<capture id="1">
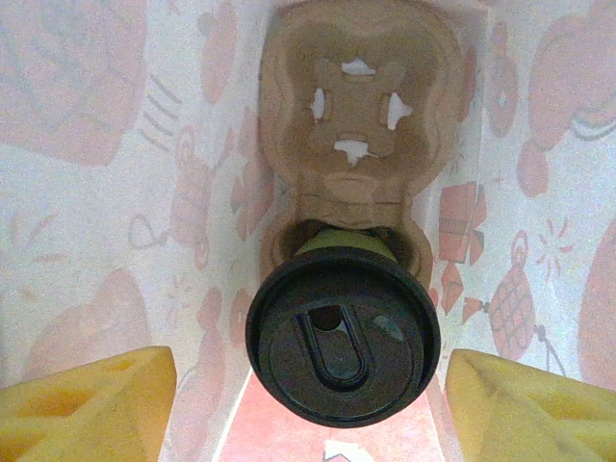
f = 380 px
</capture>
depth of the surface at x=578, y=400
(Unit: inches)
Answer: about 2.7 inches
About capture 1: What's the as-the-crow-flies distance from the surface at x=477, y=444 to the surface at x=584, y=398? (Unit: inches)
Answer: about 0.9 inches
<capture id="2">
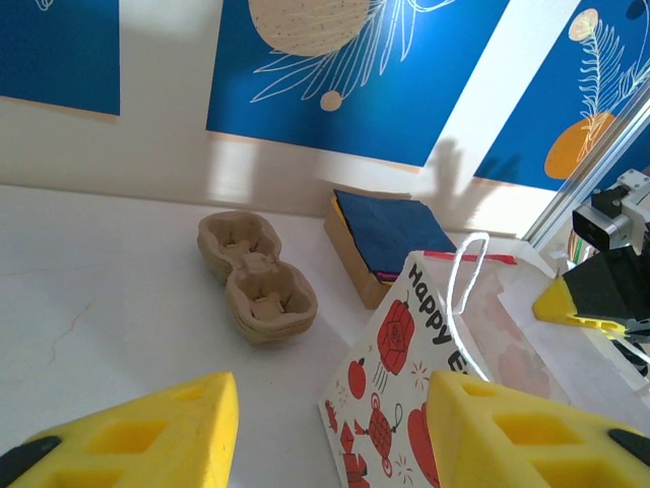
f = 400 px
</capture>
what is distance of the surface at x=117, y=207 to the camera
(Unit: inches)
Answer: about 24.7 inches
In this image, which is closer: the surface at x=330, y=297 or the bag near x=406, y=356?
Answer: the bag near x=406, y=356
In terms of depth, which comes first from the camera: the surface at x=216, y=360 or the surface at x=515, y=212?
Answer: the surface at x=216, y=360
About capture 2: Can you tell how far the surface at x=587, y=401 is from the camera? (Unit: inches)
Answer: about 11.6 inches
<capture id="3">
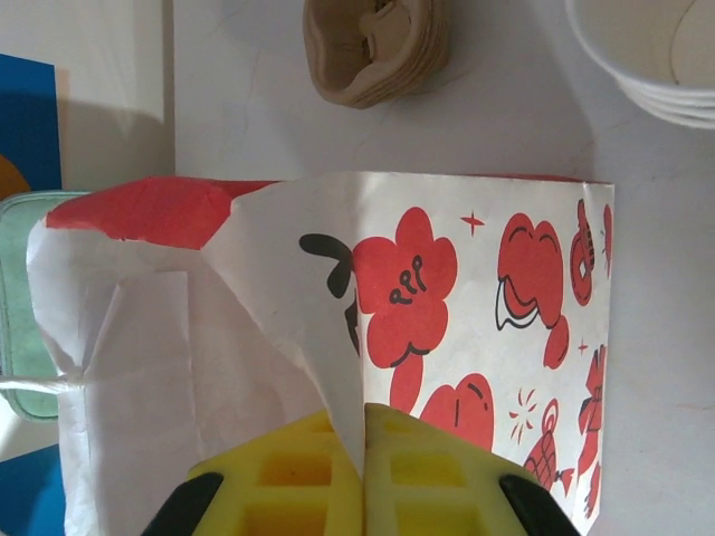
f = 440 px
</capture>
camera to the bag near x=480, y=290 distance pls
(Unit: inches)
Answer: about 5.8 inches
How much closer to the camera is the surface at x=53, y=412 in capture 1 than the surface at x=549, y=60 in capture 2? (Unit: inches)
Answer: 24.5 inches
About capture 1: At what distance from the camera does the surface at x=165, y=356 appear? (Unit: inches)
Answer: about 3.5 inches
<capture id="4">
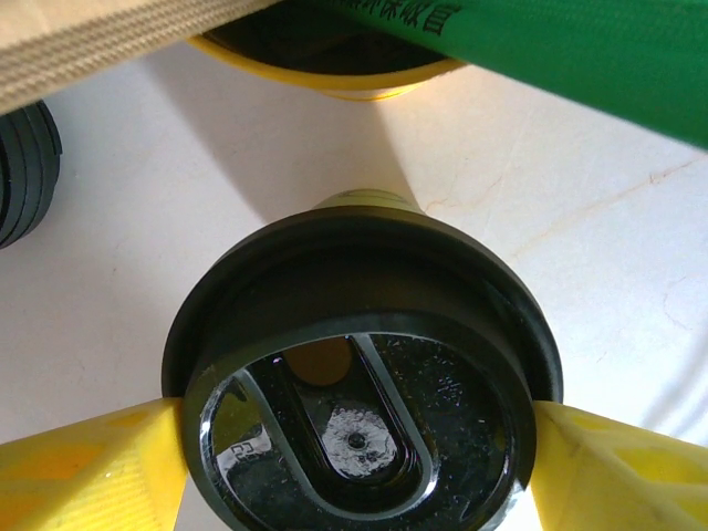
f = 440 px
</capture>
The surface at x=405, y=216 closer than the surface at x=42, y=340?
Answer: yes
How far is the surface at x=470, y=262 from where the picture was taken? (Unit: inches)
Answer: about 3.2 inches
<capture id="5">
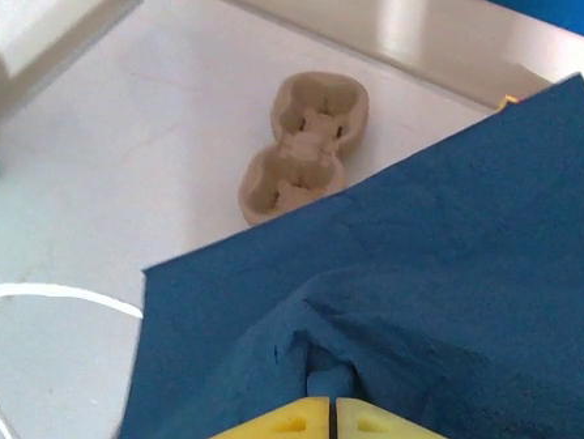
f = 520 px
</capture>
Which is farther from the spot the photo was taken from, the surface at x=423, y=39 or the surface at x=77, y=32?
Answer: the surface at x=77, y=32
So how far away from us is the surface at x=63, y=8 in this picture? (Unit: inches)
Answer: about 31.5 inches
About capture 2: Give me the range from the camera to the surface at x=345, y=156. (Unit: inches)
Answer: about 28.7 inches
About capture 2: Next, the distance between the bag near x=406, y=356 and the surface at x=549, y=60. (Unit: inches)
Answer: about 25.8 inches
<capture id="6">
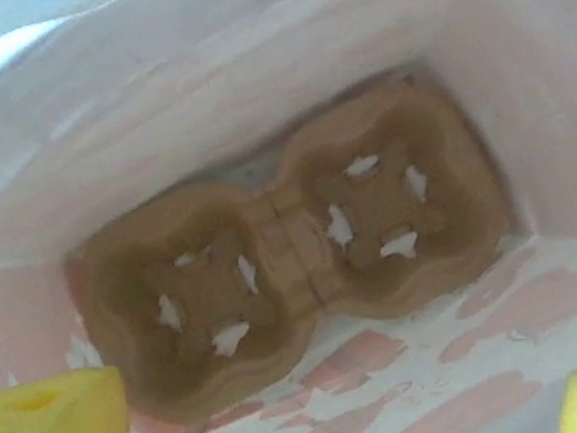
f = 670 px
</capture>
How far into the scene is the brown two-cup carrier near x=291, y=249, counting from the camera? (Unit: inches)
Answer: about 13.5 inches
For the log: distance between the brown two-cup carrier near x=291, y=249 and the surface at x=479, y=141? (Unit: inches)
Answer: about 4.3 inches
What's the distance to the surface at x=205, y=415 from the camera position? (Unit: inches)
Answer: about 13.1 inches
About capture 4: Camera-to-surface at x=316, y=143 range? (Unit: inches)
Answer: about 7.2 inches
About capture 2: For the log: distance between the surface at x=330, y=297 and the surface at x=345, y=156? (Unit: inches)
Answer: about 10.5 inches
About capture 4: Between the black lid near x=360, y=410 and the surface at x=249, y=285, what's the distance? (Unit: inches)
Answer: about 1.3 inches
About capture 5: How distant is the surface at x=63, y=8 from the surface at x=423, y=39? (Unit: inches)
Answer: about 21.2 inches
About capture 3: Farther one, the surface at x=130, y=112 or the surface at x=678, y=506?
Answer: the surface at x=130, y=112
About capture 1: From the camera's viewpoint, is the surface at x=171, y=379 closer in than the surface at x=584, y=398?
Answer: no
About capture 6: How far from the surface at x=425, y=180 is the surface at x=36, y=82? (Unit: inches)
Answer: about 10.1 inches
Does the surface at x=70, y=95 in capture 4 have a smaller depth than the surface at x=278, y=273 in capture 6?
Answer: yes
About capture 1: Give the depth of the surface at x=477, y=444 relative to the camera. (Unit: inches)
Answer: about 3.1 inches
